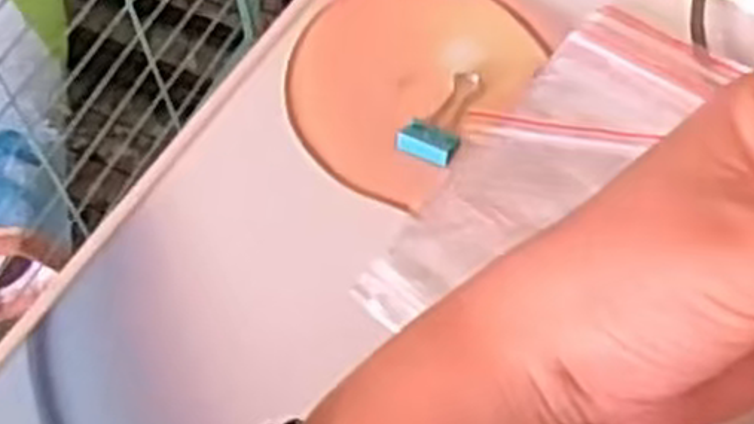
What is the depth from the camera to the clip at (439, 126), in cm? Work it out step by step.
Opposite edges: (466, 72), (430, 165)
Physical size across the line of sight: about 3.5 cm
Size in pixels = sqrt((466 - 430)^2 + (165 - 72)^2) = 100 px
Focal length: about 1170 px
Depth = focal length * physical size / size in pixels = 1170 * 3.5 / 100 = 41.0 cm
